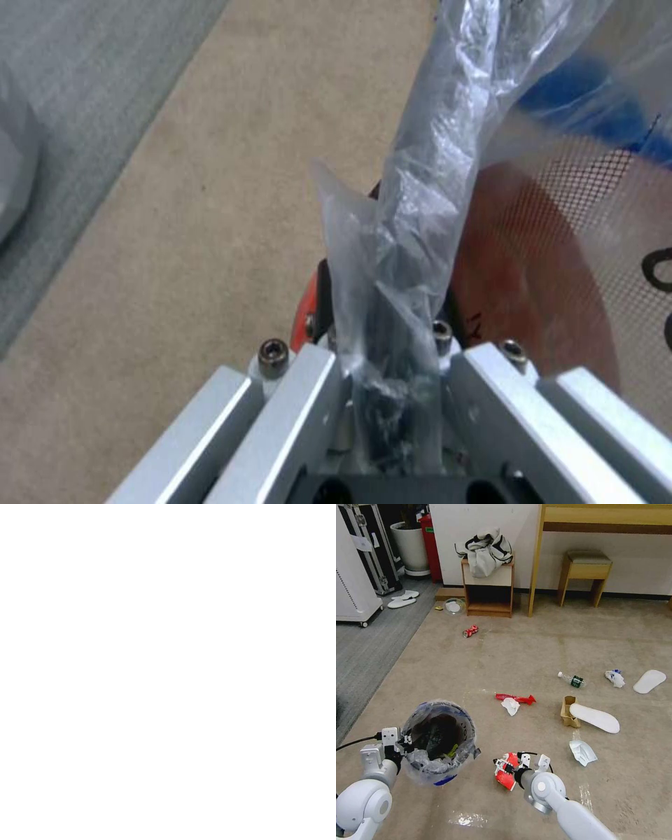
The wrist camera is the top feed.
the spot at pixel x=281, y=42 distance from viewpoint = 78.2cm
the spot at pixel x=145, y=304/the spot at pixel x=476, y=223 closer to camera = the spot at pixel x=476, y=223
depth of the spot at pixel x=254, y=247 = 52.2cm
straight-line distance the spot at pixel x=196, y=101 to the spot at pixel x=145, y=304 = 35.2cm
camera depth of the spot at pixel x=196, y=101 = 68.8cm
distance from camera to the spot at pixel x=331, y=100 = 68.3cm
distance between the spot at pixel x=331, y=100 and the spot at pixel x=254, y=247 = 29.6cm
